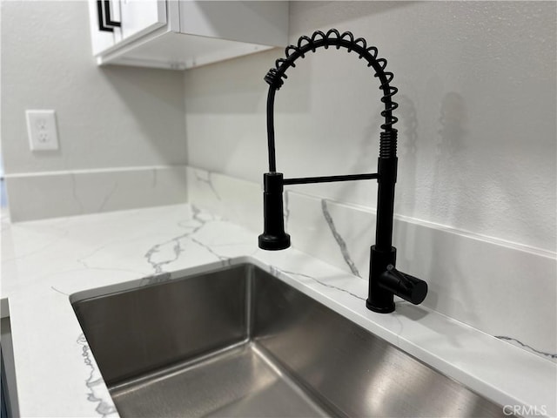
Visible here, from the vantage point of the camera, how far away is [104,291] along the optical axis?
30.6 inches

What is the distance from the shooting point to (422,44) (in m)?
0.64

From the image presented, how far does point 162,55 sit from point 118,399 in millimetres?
902

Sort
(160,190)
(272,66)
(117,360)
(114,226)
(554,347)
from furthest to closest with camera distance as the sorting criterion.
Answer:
(160,190), (114,226), (272,66), (117,360), (554,347)

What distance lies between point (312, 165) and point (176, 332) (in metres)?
0.48

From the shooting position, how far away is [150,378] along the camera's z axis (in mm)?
847

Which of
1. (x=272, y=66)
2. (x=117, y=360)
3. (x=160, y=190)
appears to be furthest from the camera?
(x=160, y=190)

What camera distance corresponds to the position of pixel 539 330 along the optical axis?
0.53 metres

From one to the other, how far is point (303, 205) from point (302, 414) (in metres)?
0.43

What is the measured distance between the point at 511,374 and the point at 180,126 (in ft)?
4.08

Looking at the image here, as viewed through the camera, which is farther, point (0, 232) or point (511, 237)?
point (0, 232)

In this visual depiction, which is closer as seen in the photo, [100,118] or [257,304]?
[257,304]

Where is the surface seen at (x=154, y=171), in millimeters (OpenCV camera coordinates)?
(-436, -130, 1388)

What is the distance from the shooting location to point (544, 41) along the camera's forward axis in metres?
0.49

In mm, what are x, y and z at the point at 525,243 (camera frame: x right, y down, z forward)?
(340, 47, 544)

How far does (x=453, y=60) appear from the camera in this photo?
1.95 ft

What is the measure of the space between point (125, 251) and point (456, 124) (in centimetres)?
78

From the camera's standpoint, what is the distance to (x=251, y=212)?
1107mm

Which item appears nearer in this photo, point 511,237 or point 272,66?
point 511,237

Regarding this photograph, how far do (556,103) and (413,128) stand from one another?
0.69ft

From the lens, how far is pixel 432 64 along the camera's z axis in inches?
24.6

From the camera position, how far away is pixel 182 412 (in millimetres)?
749

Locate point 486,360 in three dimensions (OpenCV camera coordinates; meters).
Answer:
(0.28, 0.21, 0.53)
